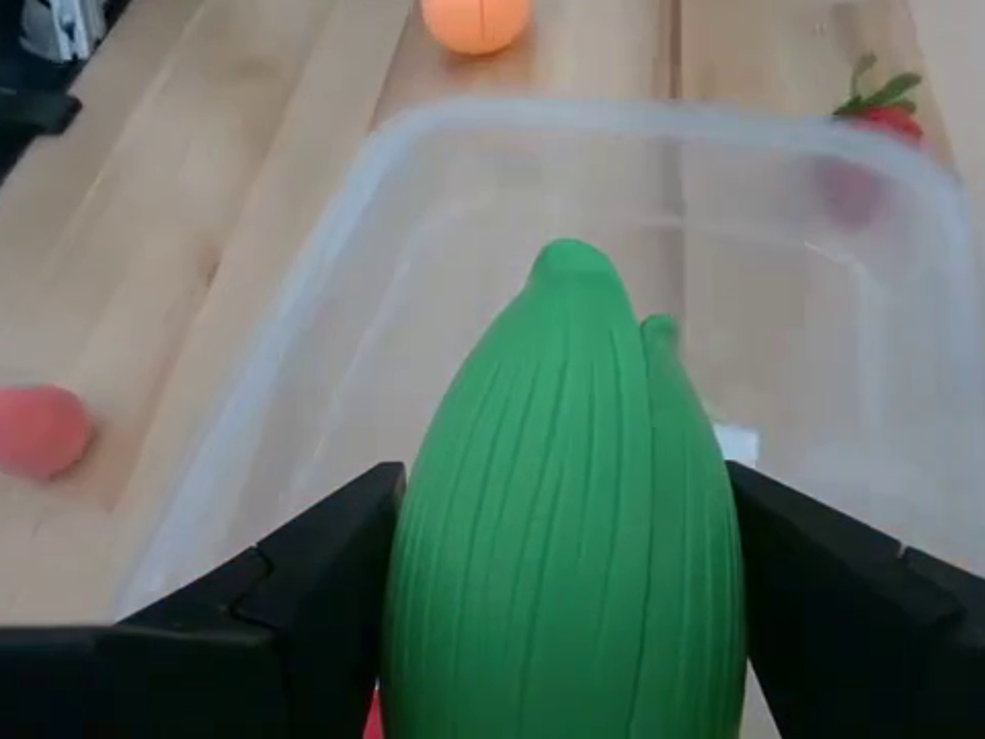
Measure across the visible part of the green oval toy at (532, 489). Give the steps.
True size ≈ 4.0 cm
Edges: (409, 489), (729, 489)
Apparent size = 729 − 409 = 320 px
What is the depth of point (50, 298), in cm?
28.0
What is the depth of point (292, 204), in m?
0.283
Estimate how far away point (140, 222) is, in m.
0.295
